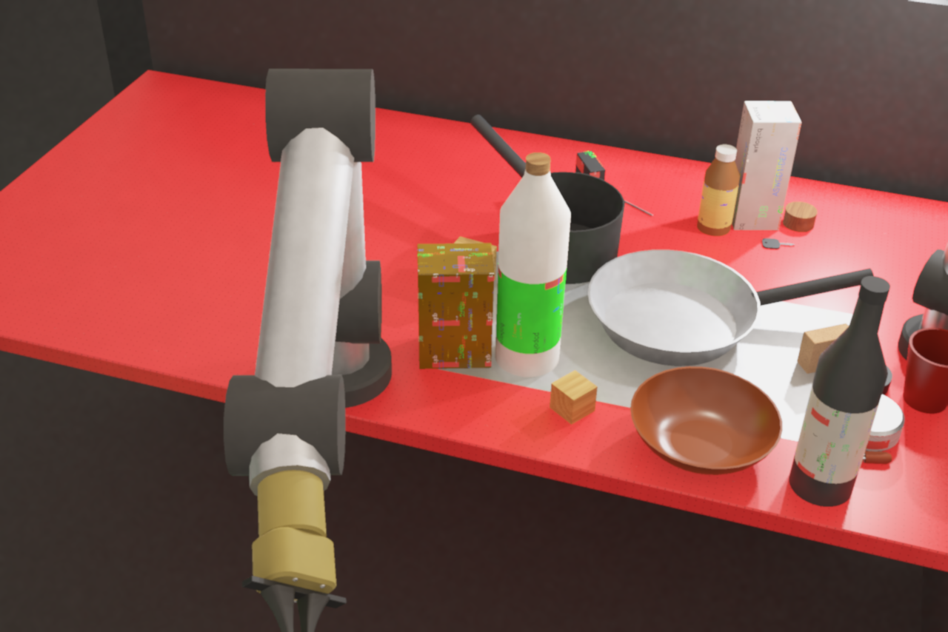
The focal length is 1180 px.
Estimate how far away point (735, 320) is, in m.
1.683
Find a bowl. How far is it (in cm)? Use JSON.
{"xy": [706, 419], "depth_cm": 151.8}
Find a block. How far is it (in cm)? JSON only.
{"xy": [573, 397], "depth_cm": 149.2}
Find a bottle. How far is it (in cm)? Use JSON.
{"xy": [532, 272], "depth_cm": 148.1}
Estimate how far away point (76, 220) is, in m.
1.872
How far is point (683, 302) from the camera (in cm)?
171.9
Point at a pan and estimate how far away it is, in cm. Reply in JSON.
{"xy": [687, 304], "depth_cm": 171.4}
